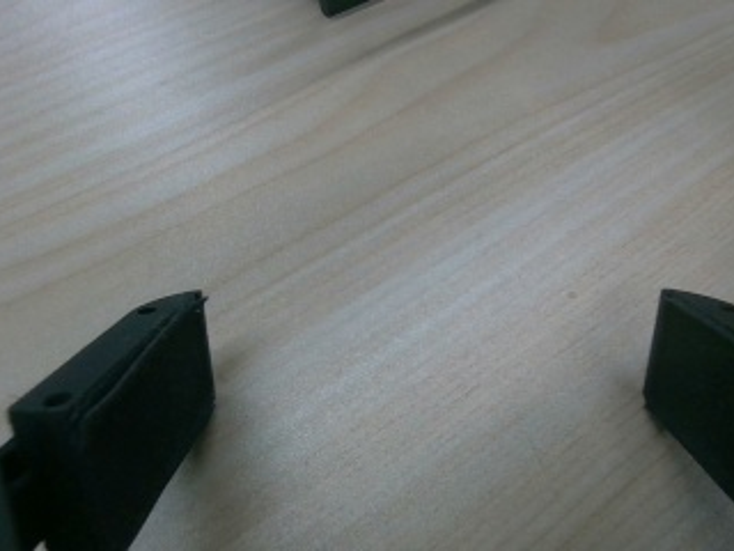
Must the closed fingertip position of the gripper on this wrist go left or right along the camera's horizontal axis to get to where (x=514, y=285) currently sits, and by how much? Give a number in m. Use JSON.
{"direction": "right", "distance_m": 0.018}

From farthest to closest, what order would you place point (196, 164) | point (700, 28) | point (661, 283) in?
point (700, 28) → point (196, 164) → point (661, 283)

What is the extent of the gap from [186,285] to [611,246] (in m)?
0.098

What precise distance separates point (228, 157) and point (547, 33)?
0.103 metres

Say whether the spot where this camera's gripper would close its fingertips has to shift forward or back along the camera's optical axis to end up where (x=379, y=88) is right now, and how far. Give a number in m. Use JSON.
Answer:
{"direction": "forward", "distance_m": 0.028}

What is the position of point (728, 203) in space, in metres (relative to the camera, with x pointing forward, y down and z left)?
(0.119, -0.018, -0.090)

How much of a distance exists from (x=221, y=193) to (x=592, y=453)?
10.1 cm

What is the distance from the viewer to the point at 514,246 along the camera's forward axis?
0.115m

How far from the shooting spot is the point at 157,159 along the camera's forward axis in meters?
0.131

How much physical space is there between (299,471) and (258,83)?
105 millimetres

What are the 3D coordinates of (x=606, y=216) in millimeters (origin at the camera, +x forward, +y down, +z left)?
(118, -14, -58)

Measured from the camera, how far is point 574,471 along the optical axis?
9.2cm

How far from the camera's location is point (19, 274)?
11.6 centimetres

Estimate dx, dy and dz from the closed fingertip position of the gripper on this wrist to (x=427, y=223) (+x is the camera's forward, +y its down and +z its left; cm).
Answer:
(0.6, -2.0, 0.0)

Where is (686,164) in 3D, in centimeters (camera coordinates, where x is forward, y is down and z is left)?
(12.5, -2.9, -8.3)

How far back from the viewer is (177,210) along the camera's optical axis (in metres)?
0.123

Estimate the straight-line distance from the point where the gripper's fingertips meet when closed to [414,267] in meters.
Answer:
0.010

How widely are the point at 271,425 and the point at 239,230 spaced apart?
1.84 inches

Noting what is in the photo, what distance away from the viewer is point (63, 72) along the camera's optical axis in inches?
5.79

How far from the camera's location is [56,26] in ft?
0.517

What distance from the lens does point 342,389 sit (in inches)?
3.97

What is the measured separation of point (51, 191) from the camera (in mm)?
127

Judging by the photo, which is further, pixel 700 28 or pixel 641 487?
pixel 700 28

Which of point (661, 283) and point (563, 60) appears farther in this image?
point (563, 60)

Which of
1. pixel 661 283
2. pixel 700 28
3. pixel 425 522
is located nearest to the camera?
pixel 425 522

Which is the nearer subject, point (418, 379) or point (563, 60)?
point (418, 379)
